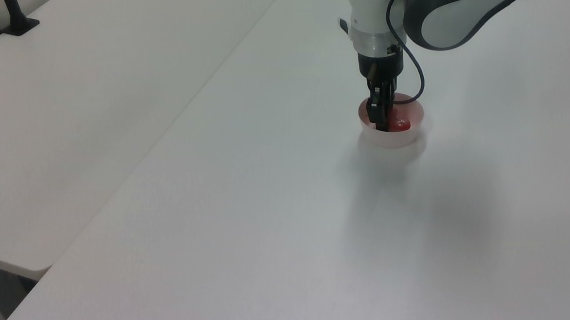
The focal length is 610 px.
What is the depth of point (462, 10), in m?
0.799
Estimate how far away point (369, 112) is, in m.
1.012
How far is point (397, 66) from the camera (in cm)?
98.5
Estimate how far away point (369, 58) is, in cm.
97.7
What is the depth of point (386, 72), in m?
0.982
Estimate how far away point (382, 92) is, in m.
1.005
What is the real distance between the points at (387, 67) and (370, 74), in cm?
3.2
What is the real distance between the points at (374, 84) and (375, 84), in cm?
0.2
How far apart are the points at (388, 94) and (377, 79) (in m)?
0.049
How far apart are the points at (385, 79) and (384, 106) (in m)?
0.067
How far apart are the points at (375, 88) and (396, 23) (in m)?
0.131
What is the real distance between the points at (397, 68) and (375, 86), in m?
0.047
